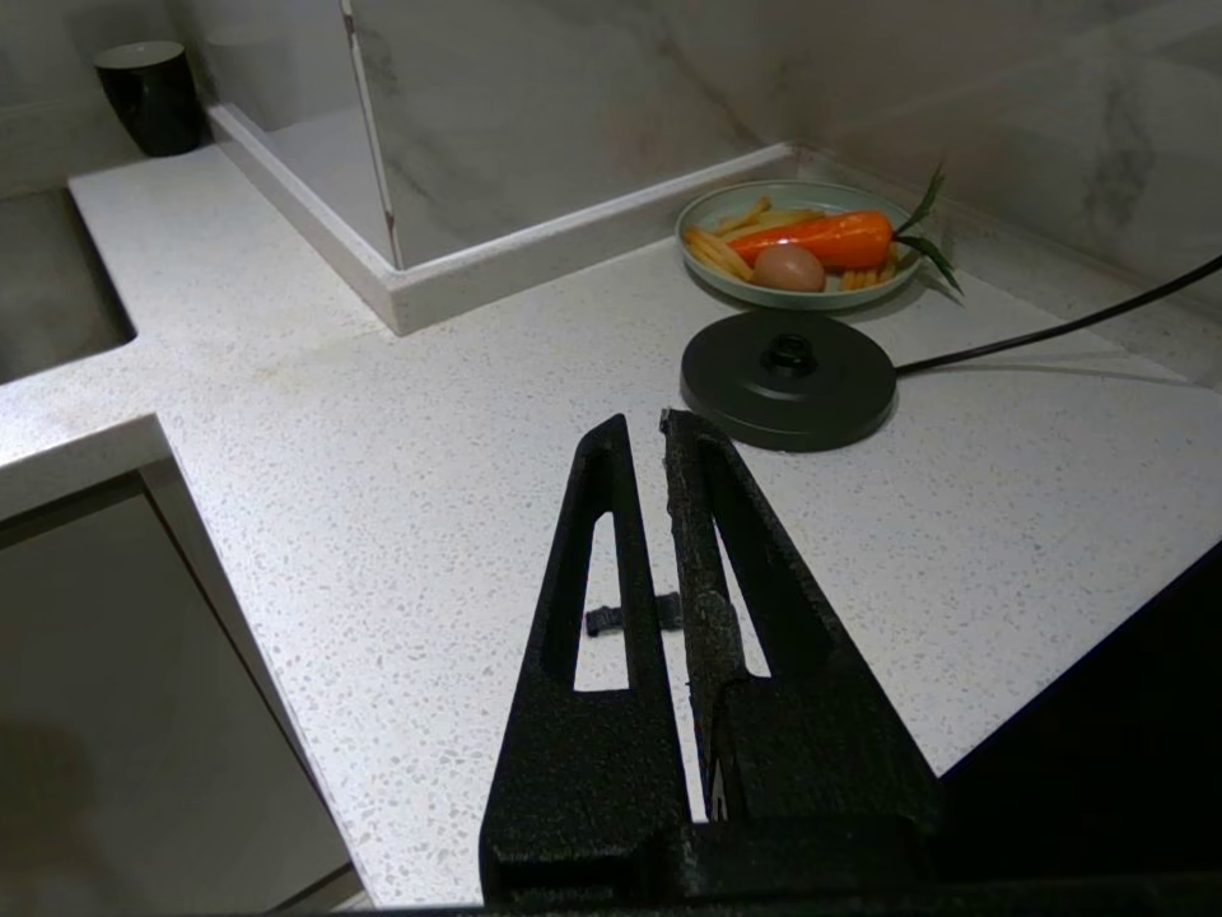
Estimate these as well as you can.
(1) Name the side of the round base disc seen at (787,373) where the cooktop seen at (1206,755) isn't, right or left.
Solution: left
(2) Turn this picture upside down. Is the cooktop seen at (1206,755) then on the left or right of the round base disc seen at (787,373)?
Solution: left
(3) If the gripper always grabs whichever remaining object is closest to the camera, would it grab the cooktop seen at (1206,755) earlier than the round base disc seen at (787,373)?
Solution: yes
(4) Which statement about distance from the camera is false: the cooktop seen at (1206,755) is nearer or the round base disc seen at (787,373) is nearer?
Solution: the round base disc is nearer
